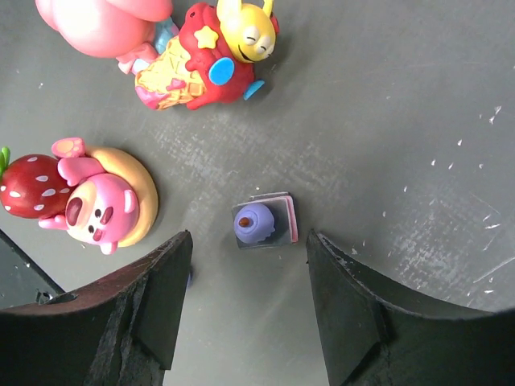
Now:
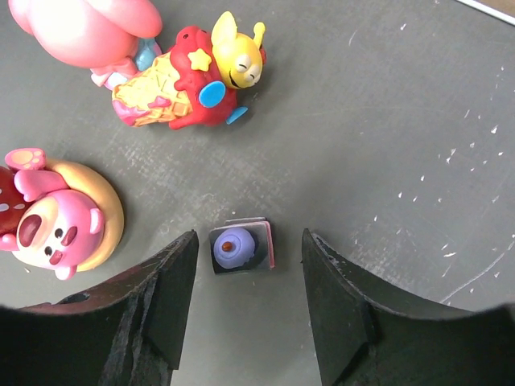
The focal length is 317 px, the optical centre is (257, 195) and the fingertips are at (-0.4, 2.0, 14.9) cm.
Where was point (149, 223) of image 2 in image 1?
[180, 201]
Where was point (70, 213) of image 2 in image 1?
[106, 195]
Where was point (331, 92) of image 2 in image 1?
[354, 55]
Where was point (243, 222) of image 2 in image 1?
[266, 197]
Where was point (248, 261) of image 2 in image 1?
[269, 236]
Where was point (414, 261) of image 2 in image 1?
[450, 234]
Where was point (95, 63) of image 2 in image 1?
[114, 52]
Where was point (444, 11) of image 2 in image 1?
out of view
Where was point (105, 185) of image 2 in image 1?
[138, 167]
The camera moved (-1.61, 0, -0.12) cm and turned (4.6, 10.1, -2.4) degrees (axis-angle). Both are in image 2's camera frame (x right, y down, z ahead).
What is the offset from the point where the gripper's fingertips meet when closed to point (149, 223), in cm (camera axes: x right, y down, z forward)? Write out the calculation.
Same point in image 1: (180, 201)
Lens distortion: small
Without the rotation = (180, 201) rotated by (-4.6, -10.1, 2.4) degrees = (116, 223)
Disparity in x = 116 − 149 = -33 px
Pixels from centre = 116 − 257 = -141 px
Depth = (focal length × move right − pixels from centre × move ahead) ÷ disparity = (317 × (-1.61) − (-141) × (-0.12)) ÷ (-33) = (-510.37 − 16.92) ÷ (-33) = -527.29 ÷ (-33) = 16.0 cm
Right of the camera = (x − centre x) × depth ÷ focal length = (149 − 257) × 16.0 ÷ 317 = -5.5 cm
Down from the camera = (y − centre y) × depth ÷ focal length = (223 − 195) × 16.0 ÷ 317 = 1.4 cm
From the fingertips = (right, down, depth) − fingertips = (-5.5, 1.4, 16.0) − (-0.4, 2.0, 14.9) = (-5.1, -0.6, 1.1) cm
Would the fingertips close on that exact spot? no
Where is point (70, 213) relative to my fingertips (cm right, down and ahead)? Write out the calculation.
Same point in image 1: (106, 195)
Lens distortion: small
Without the rotation = (106, 195) rotated by (-4.6, -10.1, 2.4) degrees = (29, 214)
Disparity in x = 29 − 70 = -41 px
Pixels from centre = 29 − 257 = -228 px
Depth = (focal length × move right − pixels from centre × move ahead) ÷ disparity = (317 × (-1.61) − (-228) × (-0.12)) ÷ (-41) = (-510.37 − 27.36) ÷ (-41) = -537.73 ÷ (-41) = 13.1 cm
Right of the camera = (x − centre x) × depth ÷ focal length = (70 − 257) × 13.1 ÷ 317 = -7.7 cm
Down from the camera = (y − centre y) × depth ÷ focal length = (213 − 195) × 13.1 ÷ 317 = 0.7 cm
From the fingertips = (right, down, depth) − fingertips = (-7.7, 0.7, 13.1) − (-0.4, 2.0, 14.9) = (-7.3, -1.3, -1.8) cm
Would the fingertips close on that exact spot? no
